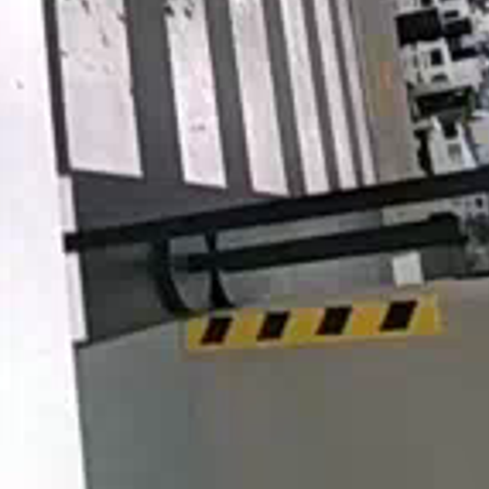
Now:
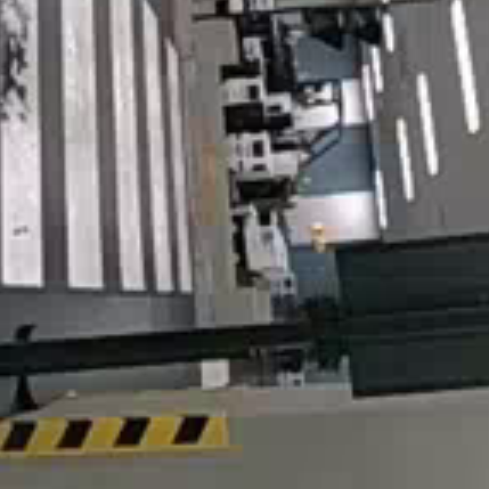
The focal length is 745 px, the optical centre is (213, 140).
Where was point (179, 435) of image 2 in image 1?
[386, 323]
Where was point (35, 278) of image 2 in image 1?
[218, 178]
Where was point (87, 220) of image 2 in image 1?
[264, 124]
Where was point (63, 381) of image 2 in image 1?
[255, 279]
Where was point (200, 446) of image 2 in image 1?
[409, 333]
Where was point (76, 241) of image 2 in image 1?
[256, 143]
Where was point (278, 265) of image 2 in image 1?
hidden
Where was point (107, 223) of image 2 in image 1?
[286, 129]
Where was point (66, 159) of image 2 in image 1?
[237, 59]
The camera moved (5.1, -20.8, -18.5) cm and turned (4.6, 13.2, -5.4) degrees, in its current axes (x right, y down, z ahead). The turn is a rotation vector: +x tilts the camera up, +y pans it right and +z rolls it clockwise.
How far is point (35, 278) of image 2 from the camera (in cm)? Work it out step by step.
Match in image 1: (218, 178)
Lens distortion: small
Corrected for the turn = (218, 178) rotated by (-4.6, -13.2, 5.4) degrees = (36, 232)
Disparity in y = 232 - 278 = -46 px
Pixels from centre = 232 - 140 = 92 px
Depth = (focal length × move down - pixels from centre × move ahead) / disparity = (745 × (-20.8) - 92 × (-18.5)) / (-46) = (-15496 - (-1702)) / (-46) = -13794 / (-46) = 299.9 cm
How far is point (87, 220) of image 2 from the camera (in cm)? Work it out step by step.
Match in image 1: (264, 124)
Lens distortion: small
Corrected for the turn = (264, 124) rotated by (-4.6, -13.2, 5.4) degrees = (90, 181)
Disparity in y = 181 - 220 = -39 px
Pixels from centre = 181 - 140 = 41 px
Depth = (focal length × move down - pixels from centre × move ahead) / disparity = (745 × (-20.8) - 41 × (-18.5)) / (-39) = (-15496 - (-758.5)) / (-39) = -14737.5 / (-39) = 377.9 cm
